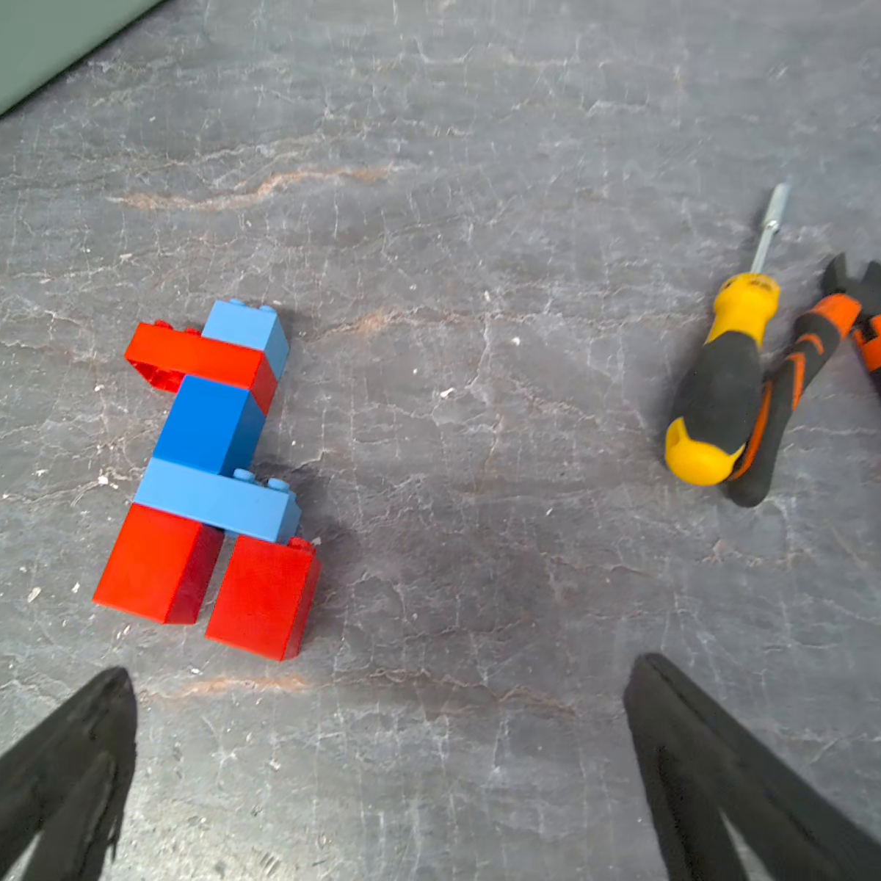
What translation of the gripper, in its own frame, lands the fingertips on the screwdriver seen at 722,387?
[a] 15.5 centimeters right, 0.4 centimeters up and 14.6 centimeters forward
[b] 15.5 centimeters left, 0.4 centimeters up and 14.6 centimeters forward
a
